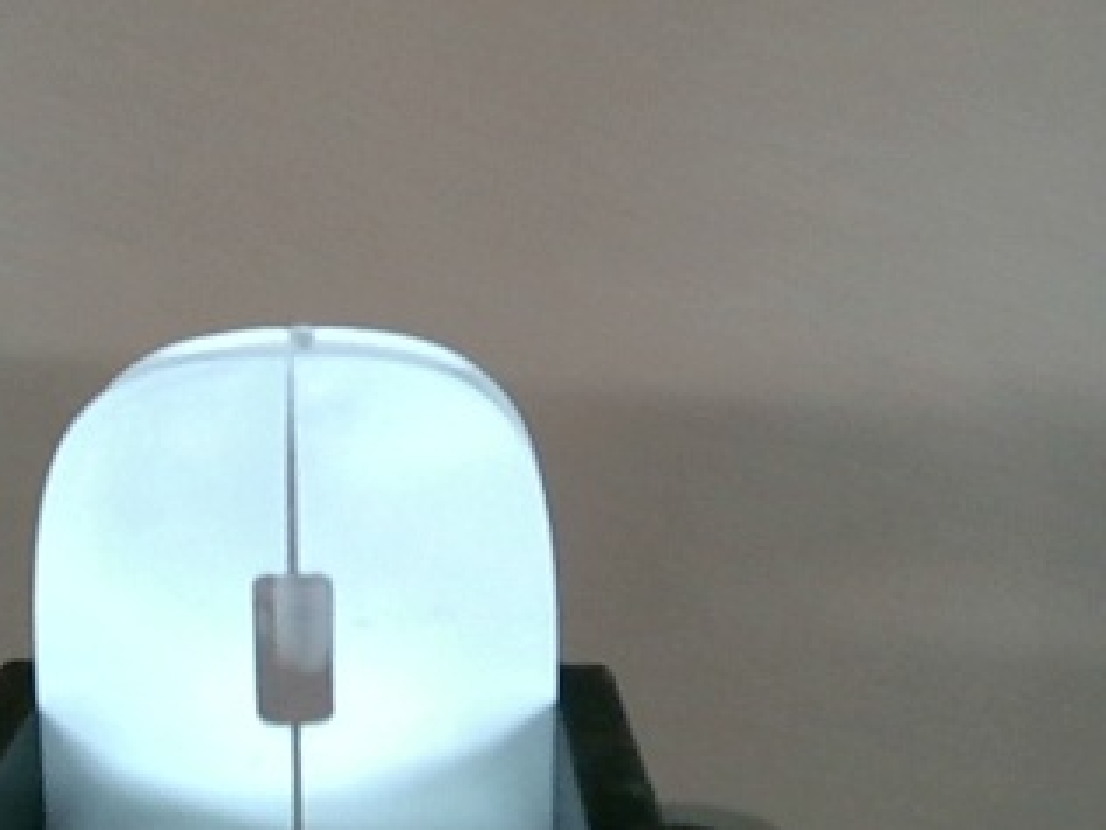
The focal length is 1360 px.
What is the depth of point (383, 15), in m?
0.257
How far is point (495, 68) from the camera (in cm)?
25.7
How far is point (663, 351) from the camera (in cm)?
25.5
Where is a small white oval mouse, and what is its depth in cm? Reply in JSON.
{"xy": [295, 569], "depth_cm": 13.7}
